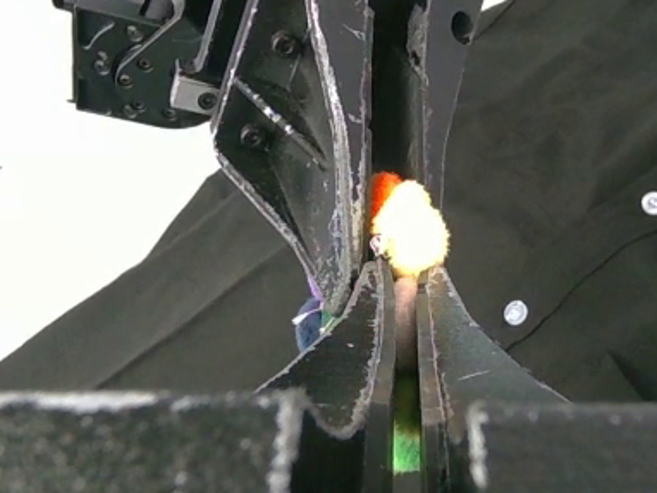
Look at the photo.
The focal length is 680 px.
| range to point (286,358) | 37.4 centimetres. |
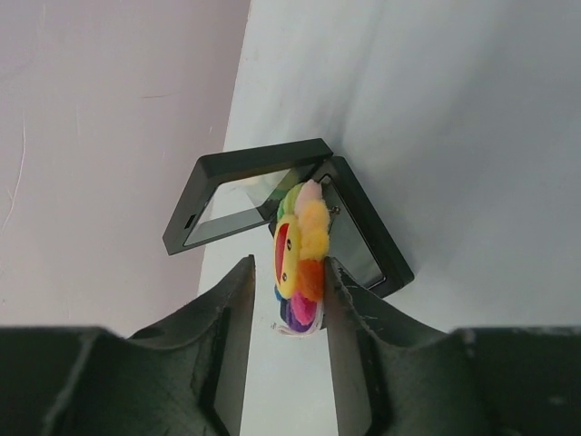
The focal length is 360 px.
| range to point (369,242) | 16.2 centimetres. |
